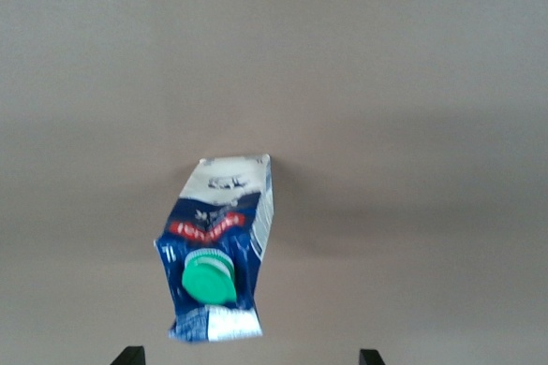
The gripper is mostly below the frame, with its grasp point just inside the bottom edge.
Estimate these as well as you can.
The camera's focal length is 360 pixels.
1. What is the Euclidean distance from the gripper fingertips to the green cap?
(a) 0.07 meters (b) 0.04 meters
(a)
